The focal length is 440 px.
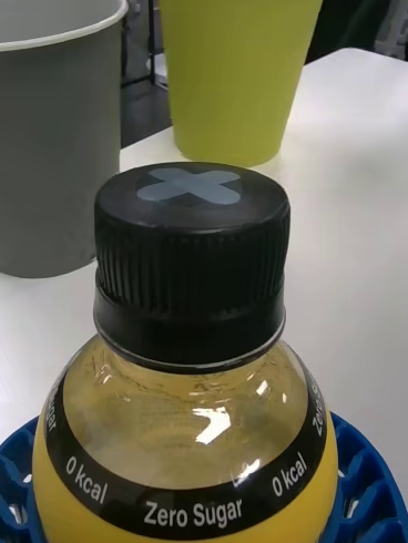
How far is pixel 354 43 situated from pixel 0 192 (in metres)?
1.514

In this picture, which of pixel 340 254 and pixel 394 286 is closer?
pixel 394 286

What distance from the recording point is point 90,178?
38.5 centimetres

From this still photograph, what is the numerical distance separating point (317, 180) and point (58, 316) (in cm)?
38.0

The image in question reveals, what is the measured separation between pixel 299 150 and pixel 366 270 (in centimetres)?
24.9

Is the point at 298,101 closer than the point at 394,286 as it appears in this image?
No

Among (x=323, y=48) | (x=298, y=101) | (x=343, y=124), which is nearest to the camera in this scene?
(x=343, y=124)

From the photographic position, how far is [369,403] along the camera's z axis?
1.177ft

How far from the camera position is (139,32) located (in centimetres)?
309.1

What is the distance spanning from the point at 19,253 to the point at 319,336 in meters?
0.292

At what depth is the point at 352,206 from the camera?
1.797 feet

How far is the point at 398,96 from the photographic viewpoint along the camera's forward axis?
2.597ft

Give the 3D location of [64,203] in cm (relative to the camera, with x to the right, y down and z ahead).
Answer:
(-12.4, -6.1, 38.3)

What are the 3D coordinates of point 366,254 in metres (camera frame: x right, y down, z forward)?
(0.179, -0.019, 0.487)

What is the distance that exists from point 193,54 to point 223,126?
0.310 feet

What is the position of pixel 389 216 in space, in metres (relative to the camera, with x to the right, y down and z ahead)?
(0.226, -0.067, 0.537)

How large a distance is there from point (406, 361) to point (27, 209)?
0.357 m

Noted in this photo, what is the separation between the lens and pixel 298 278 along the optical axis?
0.454 meters

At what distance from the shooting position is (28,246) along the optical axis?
40.3cm

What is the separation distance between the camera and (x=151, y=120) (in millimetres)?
2265

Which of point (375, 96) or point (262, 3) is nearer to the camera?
point (262, 3)

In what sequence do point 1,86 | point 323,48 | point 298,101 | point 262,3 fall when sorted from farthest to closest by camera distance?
1. point 323,48
2. point 298,101
3. point 262,3
4. point 1,86

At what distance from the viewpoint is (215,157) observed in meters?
0.585
